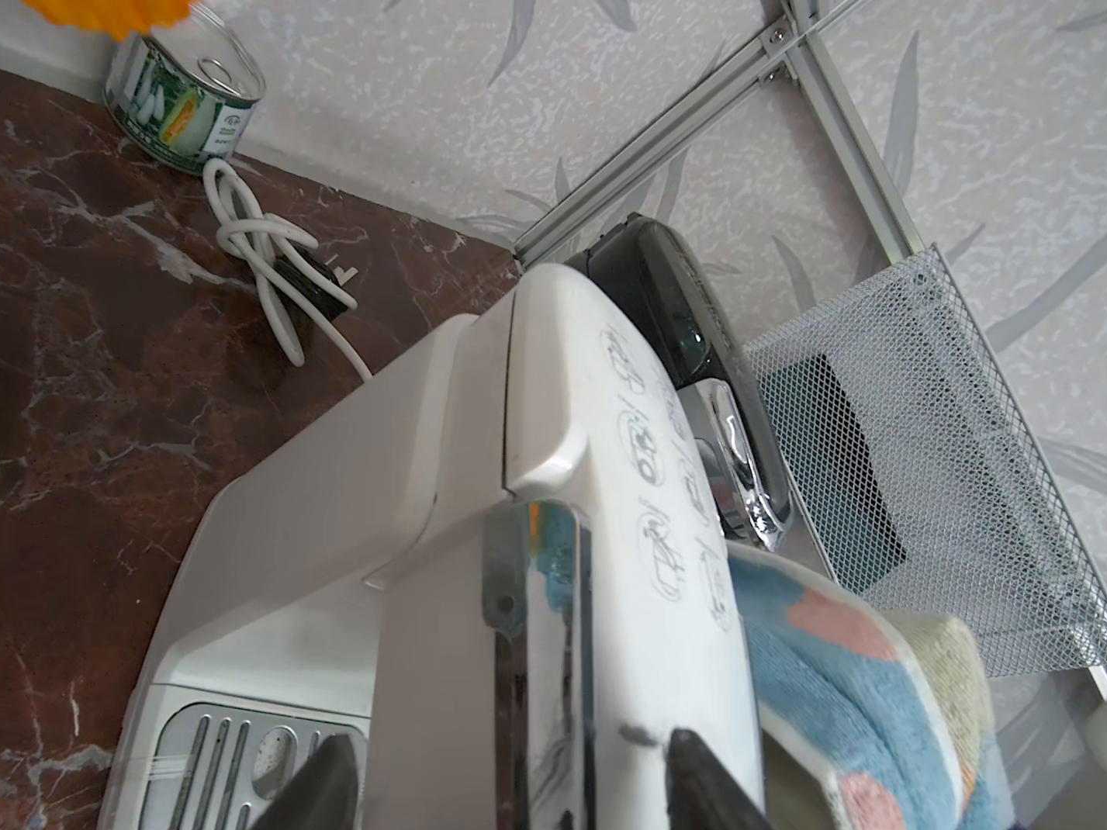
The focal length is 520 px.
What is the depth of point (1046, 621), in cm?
48.4
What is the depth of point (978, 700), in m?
0.176
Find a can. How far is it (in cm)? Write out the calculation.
Position in the image: (185, 85)
Opposite edges: (129, 135), (241, 45)
Size in the image = √((241 − 129)² + (135 − 45)²) = 144 px
True size ≈ 9.2 cm
Depth = focal length × true size ÷ size in the image = 520 × 9.2 ÷ 144 = 33.2 cm
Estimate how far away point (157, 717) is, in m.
0.224
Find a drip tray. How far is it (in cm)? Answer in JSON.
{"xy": [232, 754], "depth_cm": 23.9}
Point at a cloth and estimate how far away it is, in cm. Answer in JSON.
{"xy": [873, 689], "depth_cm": 15.2}
